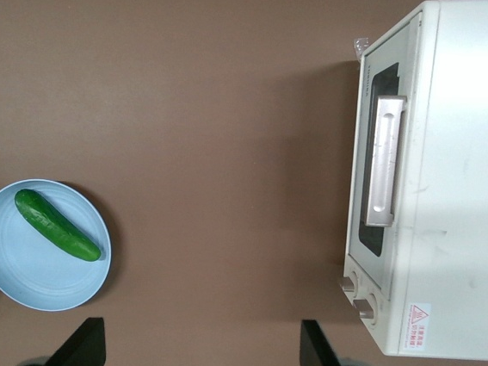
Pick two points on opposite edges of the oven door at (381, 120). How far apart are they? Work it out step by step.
True span ≈ 29.0 cm
Edge pixels: (365, 273), (391, 32)
Apparent span = √((391 - 365)² + (273 - 32)²) = 242 px
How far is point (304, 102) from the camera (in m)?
0.510
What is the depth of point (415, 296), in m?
0.343
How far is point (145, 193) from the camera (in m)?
0.537
